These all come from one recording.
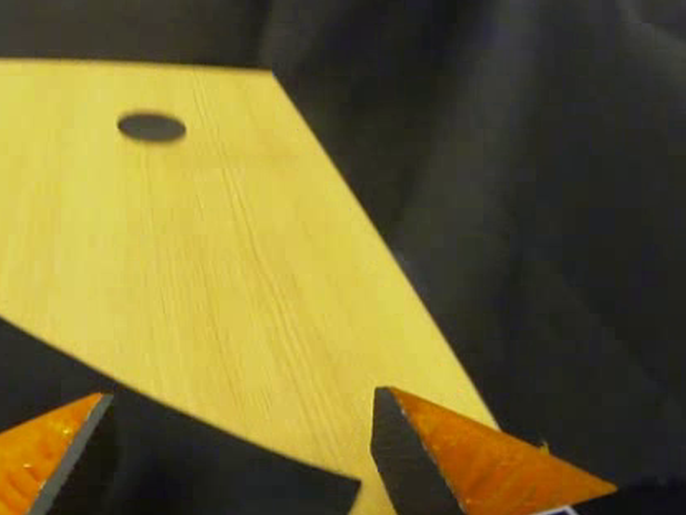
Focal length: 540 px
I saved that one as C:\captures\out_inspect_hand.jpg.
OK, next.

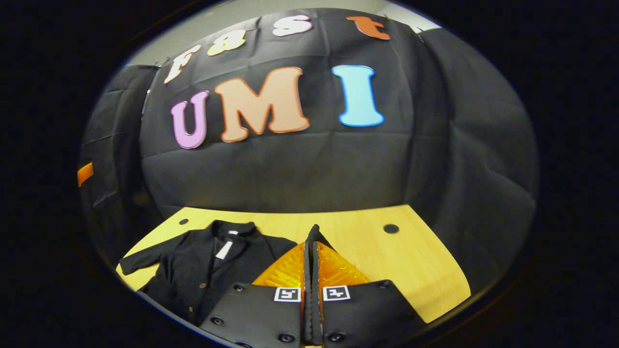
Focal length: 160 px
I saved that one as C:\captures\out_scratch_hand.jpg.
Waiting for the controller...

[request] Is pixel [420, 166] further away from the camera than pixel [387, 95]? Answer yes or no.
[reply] yes
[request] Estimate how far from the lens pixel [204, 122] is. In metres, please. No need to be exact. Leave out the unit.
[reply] 0.55
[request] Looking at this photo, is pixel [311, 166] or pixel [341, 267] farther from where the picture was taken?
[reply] pixel [311, 166]
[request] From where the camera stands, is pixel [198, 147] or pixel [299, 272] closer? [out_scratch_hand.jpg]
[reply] pixel [299, 272]
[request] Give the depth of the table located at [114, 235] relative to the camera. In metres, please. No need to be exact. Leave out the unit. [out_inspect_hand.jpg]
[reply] 0.28
